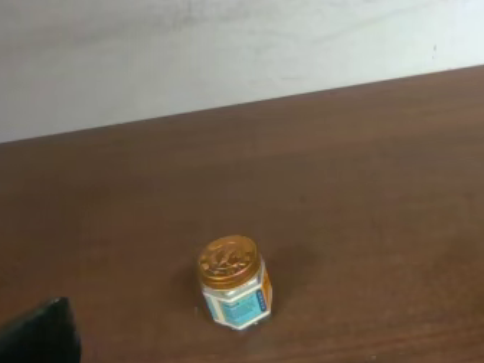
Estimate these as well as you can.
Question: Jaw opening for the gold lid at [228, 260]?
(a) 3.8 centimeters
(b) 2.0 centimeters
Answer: (a) 3.8 centimeters

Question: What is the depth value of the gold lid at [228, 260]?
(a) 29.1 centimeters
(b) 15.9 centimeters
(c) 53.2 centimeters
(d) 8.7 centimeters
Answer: (a) 29.1 centimeters

